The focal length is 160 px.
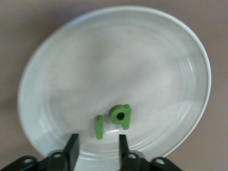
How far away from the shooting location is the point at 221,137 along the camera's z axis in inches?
10.00

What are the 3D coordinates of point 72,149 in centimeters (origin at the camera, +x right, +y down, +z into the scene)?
(-3.5, 5.3, 12.9)

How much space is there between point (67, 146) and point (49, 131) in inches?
2.02

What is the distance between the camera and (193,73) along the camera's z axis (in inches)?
6.80

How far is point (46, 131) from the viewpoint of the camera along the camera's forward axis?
16.9cm

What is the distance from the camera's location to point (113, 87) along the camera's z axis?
17.4 centimetres

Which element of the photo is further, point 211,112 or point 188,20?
point 211,112

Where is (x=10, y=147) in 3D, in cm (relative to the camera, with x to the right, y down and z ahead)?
(-12.5, 7.5, 18.6)

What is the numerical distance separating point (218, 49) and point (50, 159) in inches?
8.04

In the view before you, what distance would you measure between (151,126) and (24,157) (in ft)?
0.489

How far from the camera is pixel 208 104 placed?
0.715 feet

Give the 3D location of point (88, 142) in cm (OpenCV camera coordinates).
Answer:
(-3.3, 7.2, 19.8)

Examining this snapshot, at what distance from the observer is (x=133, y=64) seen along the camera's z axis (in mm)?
167

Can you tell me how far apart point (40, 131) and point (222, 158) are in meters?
0.304

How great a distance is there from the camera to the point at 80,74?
0.159 metres

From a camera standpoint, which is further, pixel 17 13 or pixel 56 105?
pixel 56 105

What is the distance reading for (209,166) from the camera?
0.924ft

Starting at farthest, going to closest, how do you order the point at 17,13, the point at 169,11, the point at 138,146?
the point at 138,146
the point at 169,11
the point at 17,13

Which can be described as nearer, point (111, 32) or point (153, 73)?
point (111, 32)

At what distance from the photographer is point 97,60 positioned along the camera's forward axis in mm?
157

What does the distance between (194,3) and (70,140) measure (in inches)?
6.94

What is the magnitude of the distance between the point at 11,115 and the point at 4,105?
14 millimetres

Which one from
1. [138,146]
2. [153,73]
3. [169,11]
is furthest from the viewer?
[138,146]
